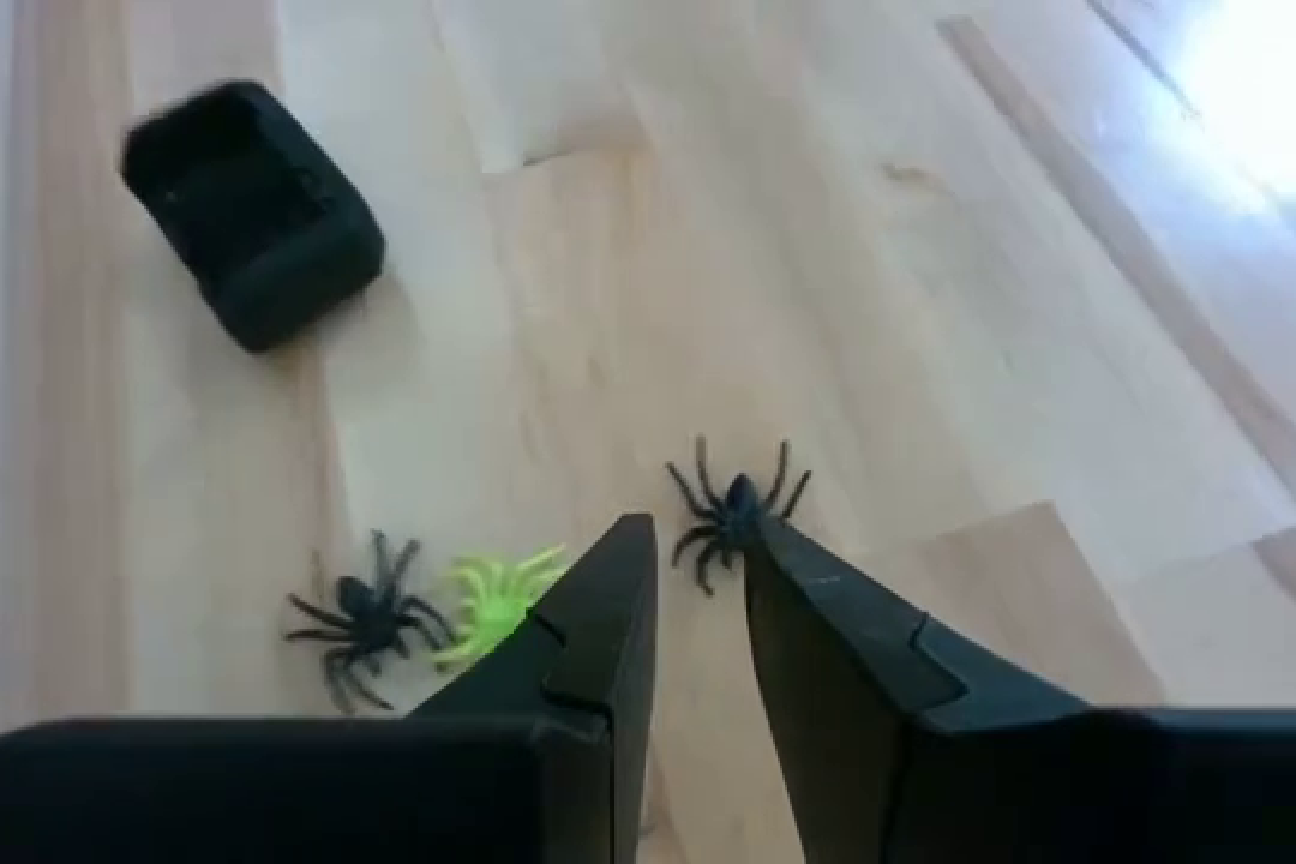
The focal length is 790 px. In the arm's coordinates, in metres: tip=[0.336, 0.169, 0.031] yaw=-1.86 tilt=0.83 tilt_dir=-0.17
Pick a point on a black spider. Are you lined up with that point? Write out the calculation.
Black spider: at (730, 514)
Going straight down, the gripper lands at: (728, 628)
Gap right in the image ≈ 0.001 m
Gap up in the image ≈ 0.022 m
Image right, in the arm's axes = (cos(yaw), sin(yaw)) = (cos(-1.86), sin(-1.86)) = (-0.285, -0.958)
Image up, in the arm's axes = (-sin(yaw), cos(yaw)) = (0.958, -0.285)
Move = gap right × image right + gap up × image up = 0.001 × (-0.285, -0.958) + 0.022 × (0.958, -0.285) = (0.021, -0.007) m
New position = tip + move = (0.336, 0.169) + (0.021, -0.007) = (0.357, 0.162) m
Distance to move = √(0.021² + (-0.007)²) = 0.022 m
Lined up (within 0.02 m)? 0.022 ≥ 0.02, so no
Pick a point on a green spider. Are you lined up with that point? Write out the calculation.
Green spider: at (507, 586)
Going straight down, the gripper lands at: (728, 628)
Gap right in the image ≈ -0.042 m
Gap up in the image ≈ 0.007 m
Image right, in the arm's axes = (cos(yaw), sin(yaw)) = (cos(-1.86), sin(-1.86)) = (-0.285, -0.958)
Image up, in the arm's axes = (-sin(yaw), cos(yaw)) = (0.958, -0.285)
Move = gap right × image right + gap up × image up = -0.042 × (-0.285, -0.958) + 0.007 × (0.958, -0.285) = (0.019, 0.038) m
New position = tip + move = (0.336, 0.169) + (0.019, 0.038) = (0.355, 0.207) m
Distance to move = √(0.019² + 0.038²) = 0.042 m
Lined up (within 0.02 m)? 0.042 ≥ 0.02, so no
